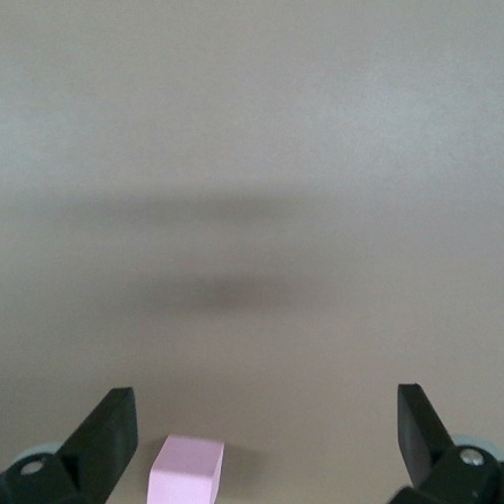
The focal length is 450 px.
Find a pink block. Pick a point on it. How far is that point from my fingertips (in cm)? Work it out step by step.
Where the fingertips would meet: pixel (268, 391), depth ≈ 16.4 cm
Pink block: pixel (185, 470), depth ≈ 44.5 cm
Forward = object depth - fingertip depth = 44.5 - 16.4 = 28.1 cm
Right of the fingertips ≈ -10.2 cm
Down from the fingertips ≈ 18.2 cm
Total distance = √(forward² + right² + down²) = √(28.1² + (-10.2)² + 18.2²) = 35.0 cm
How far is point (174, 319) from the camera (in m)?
0.473
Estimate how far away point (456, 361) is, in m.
0.465
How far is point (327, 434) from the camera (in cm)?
48.6
